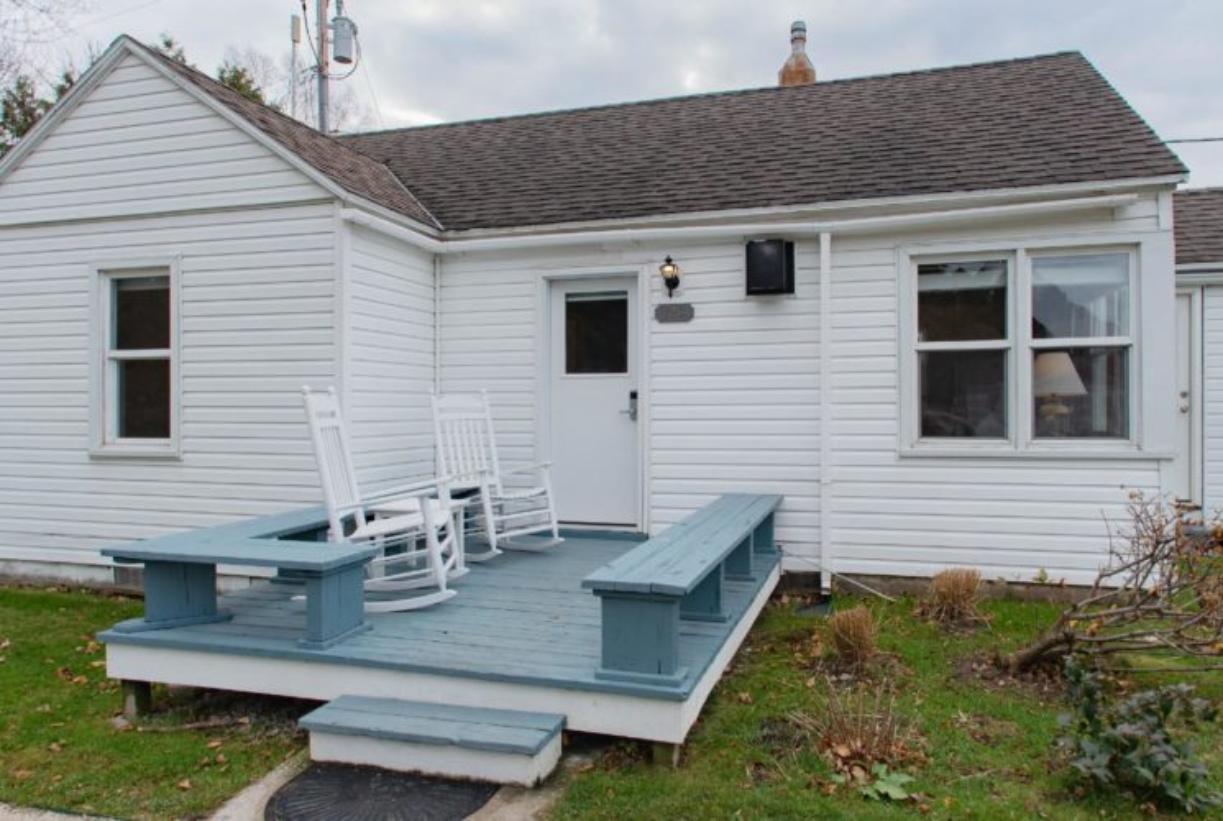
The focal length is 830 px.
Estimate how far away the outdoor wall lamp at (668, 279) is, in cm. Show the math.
Edge pixels: (665, 256), (676, 290)
True span ≈ 26.3 cm
Apparent span = √((676 - 665)² + (290 - 256)²) = 36 px
Distance from the camera = focal length × true span / apparent span = 830 × 26.3 / 36 = 606.4 cm
